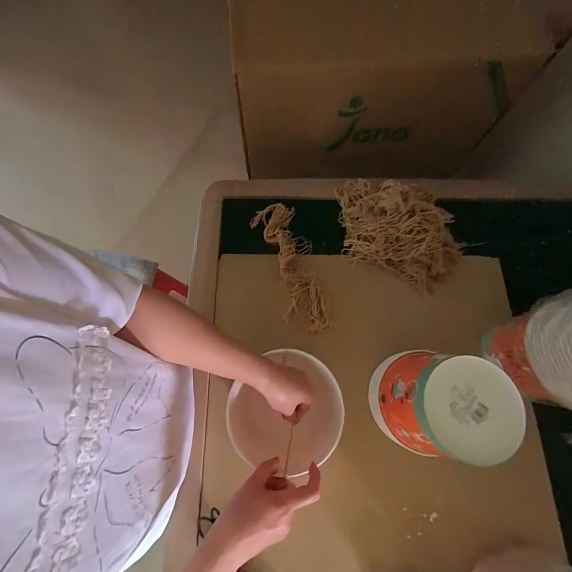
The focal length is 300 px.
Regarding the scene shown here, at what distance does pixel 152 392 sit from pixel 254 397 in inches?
7.15

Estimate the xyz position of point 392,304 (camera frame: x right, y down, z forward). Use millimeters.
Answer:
(219, 39, 610)

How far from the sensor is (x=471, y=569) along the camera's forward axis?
1.527ft

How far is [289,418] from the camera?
453mm

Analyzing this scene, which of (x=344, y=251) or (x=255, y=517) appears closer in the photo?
(x=255, y=517)

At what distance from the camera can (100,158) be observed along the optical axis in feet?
4.401

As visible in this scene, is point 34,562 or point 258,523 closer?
point 34,562

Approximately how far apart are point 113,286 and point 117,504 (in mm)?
203

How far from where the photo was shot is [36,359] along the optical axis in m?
0.207

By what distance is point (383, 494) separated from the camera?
516 millimetres

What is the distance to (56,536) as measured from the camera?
0.211 meters

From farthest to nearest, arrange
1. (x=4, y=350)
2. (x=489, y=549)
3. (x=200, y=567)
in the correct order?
(x=489, y=549)
(x=200, y=567)
(x=4, y=350)

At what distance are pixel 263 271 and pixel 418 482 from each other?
463 millimetres

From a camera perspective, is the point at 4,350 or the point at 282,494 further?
the point at 282,494

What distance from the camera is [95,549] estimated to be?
0.774 feet

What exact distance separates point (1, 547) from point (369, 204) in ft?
2.043

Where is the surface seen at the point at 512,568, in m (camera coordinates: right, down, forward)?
(0.340, 0.425, 0.447)

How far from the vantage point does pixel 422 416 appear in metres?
0.389

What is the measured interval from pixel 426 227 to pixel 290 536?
57.9 centimetres

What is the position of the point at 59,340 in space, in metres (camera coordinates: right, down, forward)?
(-0.172, 0.041, 0.227)

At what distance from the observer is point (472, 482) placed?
0.489m

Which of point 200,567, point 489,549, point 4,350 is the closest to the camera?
point 4,350

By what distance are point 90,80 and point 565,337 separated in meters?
1.545
